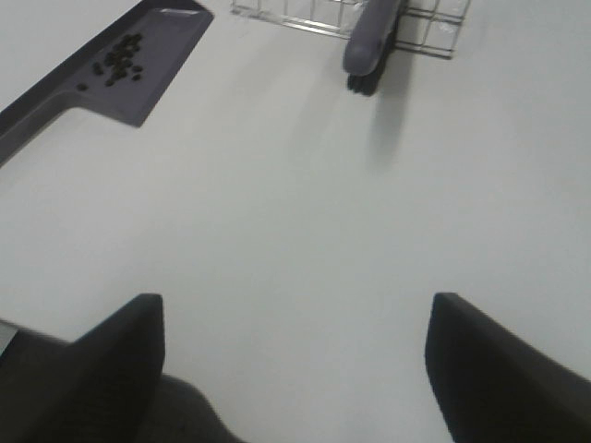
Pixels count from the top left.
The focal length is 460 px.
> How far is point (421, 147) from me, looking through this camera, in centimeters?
49.5 cm
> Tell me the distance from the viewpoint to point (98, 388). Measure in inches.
3.2 in
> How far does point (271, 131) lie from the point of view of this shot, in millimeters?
502 mm
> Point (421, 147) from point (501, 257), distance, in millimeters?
142 mm
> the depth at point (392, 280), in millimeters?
401 mm
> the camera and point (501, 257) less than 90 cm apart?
Yes
